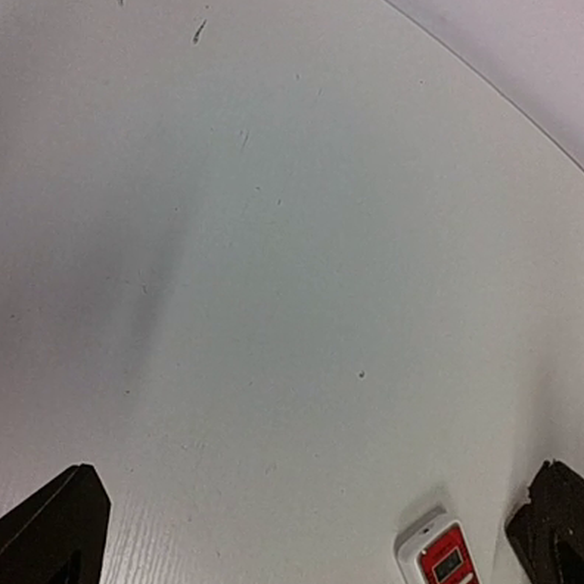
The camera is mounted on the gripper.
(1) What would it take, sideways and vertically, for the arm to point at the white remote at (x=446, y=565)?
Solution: Right: 3.5 in, down: 9.2 in.
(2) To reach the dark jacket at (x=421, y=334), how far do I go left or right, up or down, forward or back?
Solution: Dark jacket not found.
